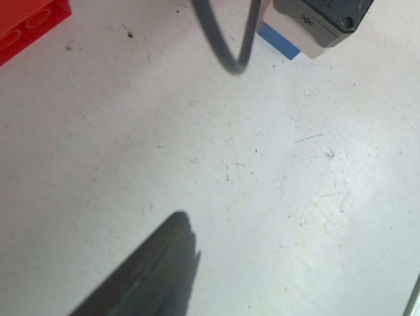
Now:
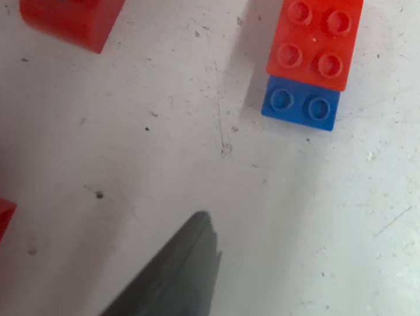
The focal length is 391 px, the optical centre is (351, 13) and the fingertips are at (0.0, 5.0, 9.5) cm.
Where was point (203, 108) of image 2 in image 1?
[217, 17]
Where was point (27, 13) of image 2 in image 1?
out of view
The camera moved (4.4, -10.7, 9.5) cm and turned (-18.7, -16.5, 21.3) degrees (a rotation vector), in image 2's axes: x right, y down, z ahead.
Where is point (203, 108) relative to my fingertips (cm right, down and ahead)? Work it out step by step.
Same point in image 1: (217, 17)
Lens distortion: small
Without the rotation = (217, 17) rotated by (18.7, 16.5, -21.3) degrees = (317, -81)
Parallax in y = -81 - 108 = -189 px
Pixels from centre = -81 - 13 = -94 px
Depth = (focal length * move down - pixels from centre * move ahead) / parallax = (391 * (-10.7) - (-94) * 9.5) / (-189) = (-4183.7 - (-893)) / (-189) = -3290.7 / (-189) = 17.4 cm
Right of the camera: about -6.6 cm
Down from the camera: about 4.0 cm
Offset = (right, down, depth) - fingertips = (-6.6, 4.0, 17.4) - (0.0, 5.0, 9.5) = (-6.6, -1.0, 7.9) cm
Between the fingers? no
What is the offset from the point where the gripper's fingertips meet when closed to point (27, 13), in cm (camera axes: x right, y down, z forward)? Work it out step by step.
Same point in image 1: out of view, so can't triangulate
Depth by eye: about 16.5 cm
Right of the camera = (x - centre x) * depth / focal length = (27 - 351) * 16.5 / 391 = -13.7 cm
Down from the camera = (y - centre y) * depth / focal length = (13 - 13) * 16.5 / 391 = 0.0 cm
Offset = (right, down, depth) - fingertips = (-13.7, 0.0, 16.5) - (0.0, 5.0, 9.5) = (-13.7, -5.0, 7.0) cm
Between the fingers? no
